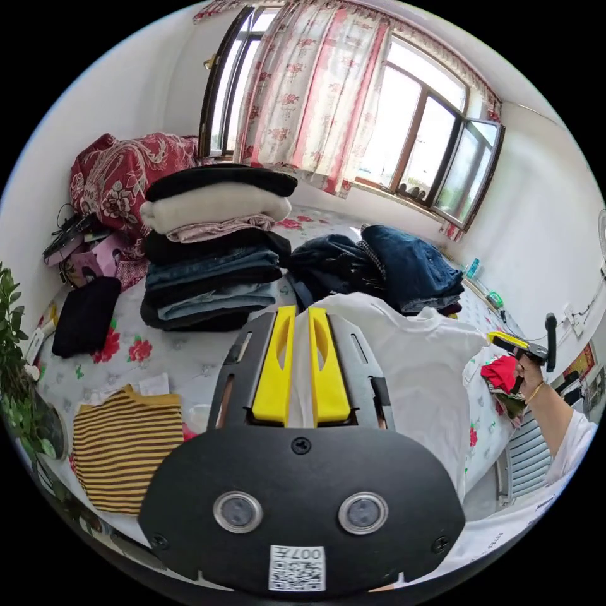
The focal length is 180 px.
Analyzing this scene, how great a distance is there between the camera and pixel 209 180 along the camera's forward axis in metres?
0.286

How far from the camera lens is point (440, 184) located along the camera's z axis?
1582 mm

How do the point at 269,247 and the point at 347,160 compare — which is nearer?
the point at 269,247

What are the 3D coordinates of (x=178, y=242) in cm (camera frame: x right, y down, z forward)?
(-28.1, -14.7, 32.2)

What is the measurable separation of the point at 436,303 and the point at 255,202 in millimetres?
756

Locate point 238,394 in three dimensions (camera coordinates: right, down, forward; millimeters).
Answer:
(-27, 36, 66)

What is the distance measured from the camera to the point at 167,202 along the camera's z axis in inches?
9.90

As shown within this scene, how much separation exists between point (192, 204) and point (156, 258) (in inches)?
6.28

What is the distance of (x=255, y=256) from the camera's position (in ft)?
1.434

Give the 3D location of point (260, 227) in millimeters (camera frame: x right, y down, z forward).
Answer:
(-115, -210, 430)

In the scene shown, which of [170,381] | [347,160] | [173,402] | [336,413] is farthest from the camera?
[347,160]

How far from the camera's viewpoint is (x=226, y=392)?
67 millimetres

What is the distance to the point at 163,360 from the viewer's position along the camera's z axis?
413 millimetres

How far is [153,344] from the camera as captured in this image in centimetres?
43.1

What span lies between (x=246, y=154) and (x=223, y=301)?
1.463m

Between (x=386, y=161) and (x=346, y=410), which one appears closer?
(x=346, y=410)

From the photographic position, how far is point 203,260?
38.3 cm

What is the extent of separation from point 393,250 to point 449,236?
87.67 inches

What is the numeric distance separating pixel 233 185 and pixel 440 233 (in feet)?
8.785

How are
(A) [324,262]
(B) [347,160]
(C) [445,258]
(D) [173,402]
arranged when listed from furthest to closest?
(C) [445,258]
(B) [347,160]
(A) [324,262]
(D) [173,402]

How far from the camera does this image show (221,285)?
0.410m

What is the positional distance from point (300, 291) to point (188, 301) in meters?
0.421

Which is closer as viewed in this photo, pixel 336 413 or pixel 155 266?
pixel 336 413
